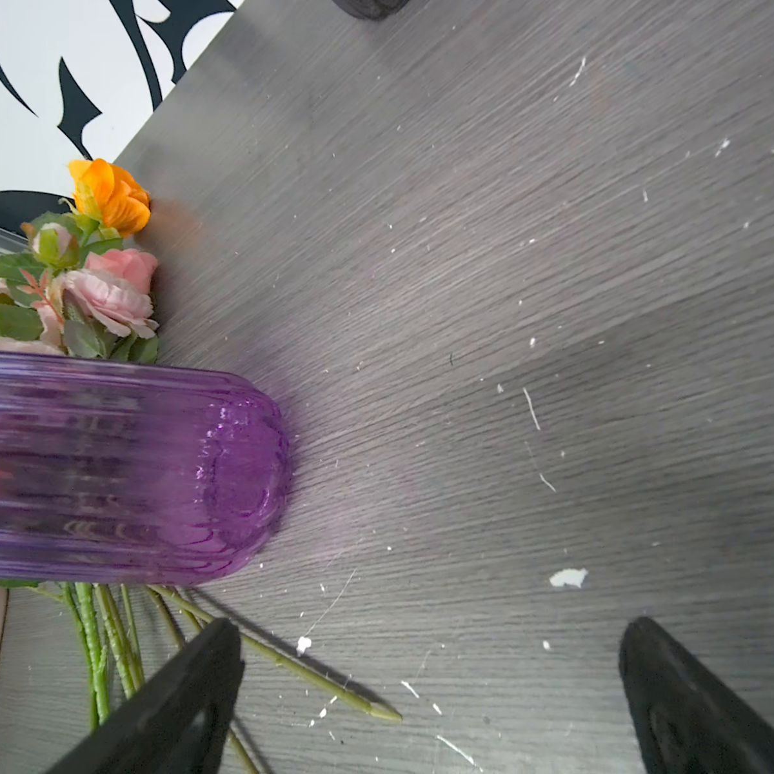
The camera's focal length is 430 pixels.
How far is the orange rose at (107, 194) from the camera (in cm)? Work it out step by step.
Physical size ≈ 5.4 cm
Edge pixels: (93, 218), (123, 169)
Apparent size = √((123 − 93)² + (218 − 169)²) = 57 px
Distance = focal length × physical size / apparent size = 430 × 5.4 / 57 = 40.7 cm
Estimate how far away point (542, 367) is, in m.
0.166
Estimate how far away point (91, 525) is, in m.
0.178
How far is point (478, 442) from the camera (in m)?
0.176
